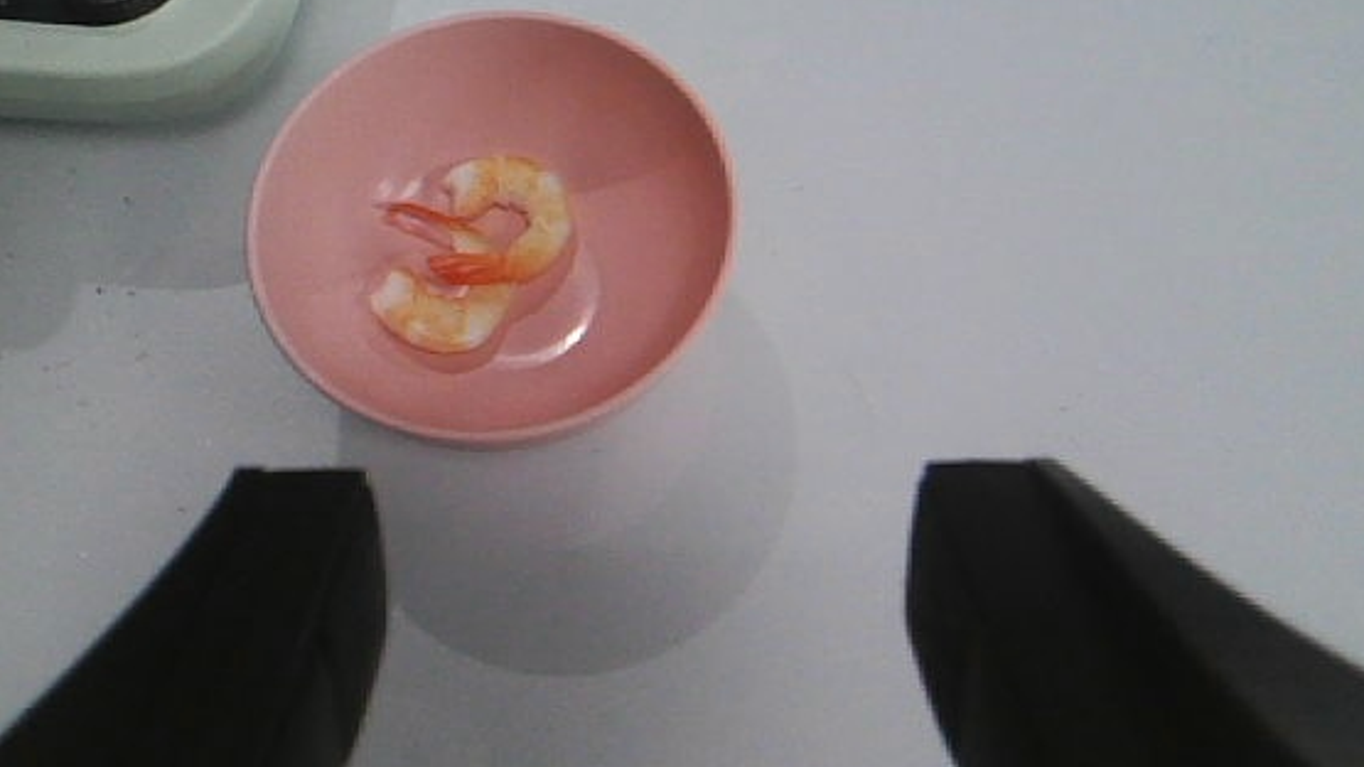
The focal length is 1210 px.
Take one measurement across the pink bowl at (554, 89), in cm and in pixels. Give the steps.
Physical size ≈ 13.1 cm
Edge pixels: (249, 228), (733, 228)
Size in pixels = 733 - 249 = 484 px
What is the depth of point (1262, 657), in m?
0.078
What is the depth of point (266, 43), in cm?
37.6
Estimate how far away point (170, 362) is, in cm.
37.2
